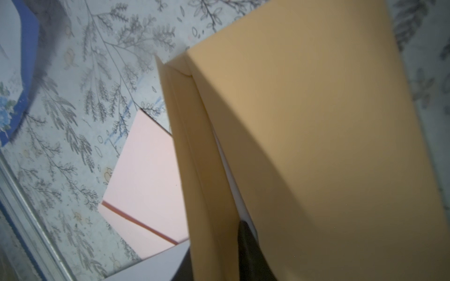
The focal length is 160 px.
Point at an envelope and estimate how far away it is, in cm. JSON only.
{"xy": [141, 207], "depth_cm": 13.2}
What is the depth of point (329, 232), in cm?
8.2
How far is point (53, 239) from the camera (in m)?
0.195
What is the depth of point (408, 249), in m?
0.074
